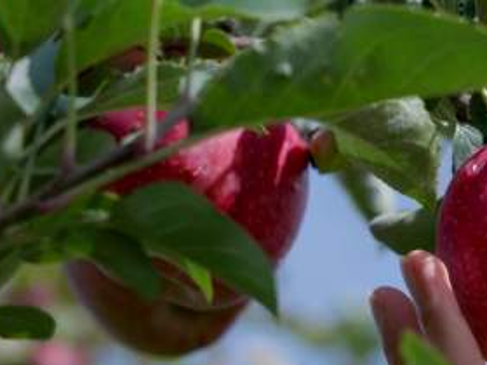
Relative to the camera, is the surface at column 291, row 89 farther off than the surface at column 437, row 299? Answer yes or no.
No
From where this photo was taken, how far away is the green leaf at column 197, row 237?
652 millimetres
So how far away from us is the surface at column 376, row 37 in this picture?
617 millimetres
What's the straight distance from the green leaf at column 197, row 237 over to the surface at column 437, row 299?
129 millimetres
